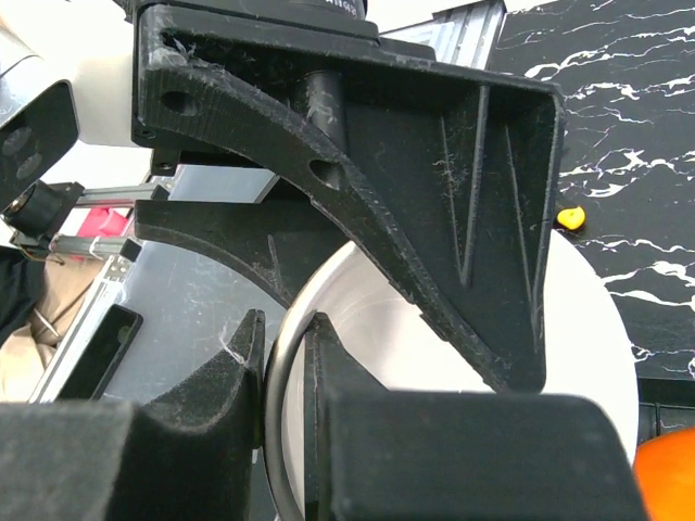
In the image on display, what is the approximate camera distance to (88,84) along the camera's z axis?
12.6 centimetres

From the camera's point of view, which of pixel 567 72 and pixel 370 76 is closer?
pixel 370 76

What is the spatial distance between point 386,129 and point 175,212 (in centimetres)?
9.4

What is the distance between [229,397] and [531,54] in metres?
0.588

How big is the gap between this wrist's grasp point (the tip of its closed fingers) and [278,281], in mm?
35

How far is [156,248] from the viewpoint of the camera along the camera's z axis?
0.736 meters

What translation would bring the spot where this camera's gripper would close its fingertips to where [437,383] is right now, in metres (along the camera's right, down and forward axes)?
(0.050, 0.024, 0.019)

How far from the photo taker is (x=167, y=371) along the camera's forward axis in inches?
22.91

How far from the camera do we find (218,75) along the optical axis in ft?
0.286

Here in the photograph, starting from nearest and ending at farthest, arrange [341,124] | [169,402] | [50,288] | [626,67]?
[169,402], [341,124], [626,67], [50,288]

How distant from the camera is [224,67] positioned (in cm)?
9.4

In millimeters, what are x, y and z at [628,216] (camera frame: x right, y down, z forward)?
(234, -37, 409)

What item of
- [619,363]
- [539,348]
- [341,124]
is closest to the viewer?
[341,124]

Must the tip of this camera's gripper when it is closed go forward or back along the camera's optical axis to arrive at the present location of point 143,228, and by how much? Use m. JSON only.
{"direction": "forward", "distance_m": 0.020}

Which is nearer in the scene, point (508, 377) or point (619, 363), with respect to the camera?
point (508, 377)

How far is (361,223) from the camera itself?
11.1cm

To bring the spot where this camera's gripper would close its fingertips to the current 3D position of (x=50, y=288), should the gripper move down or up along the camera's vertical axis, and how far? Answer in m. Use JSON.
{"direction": "down", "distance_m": 0.040}

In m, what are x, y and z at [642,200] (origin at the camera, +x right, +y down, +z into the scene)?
(0.246, -0.050, 0.410)

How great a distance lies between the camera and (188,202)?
176mm

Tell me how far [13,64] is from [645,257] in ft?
1.389

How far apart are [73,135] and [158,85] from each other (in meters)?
0.072

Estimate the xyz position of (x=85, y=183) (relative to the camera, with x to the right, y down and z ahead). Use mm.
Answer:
(-599, -175, 1032)

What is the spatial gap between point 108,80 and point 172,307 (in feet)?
1.829

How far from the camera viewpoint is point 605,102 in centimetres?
47.5

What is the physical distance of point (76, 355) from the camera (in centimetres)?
69.3

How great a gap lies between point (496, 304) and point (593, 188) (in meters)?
0.371

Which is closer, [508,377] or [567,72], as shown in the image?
[508,377]
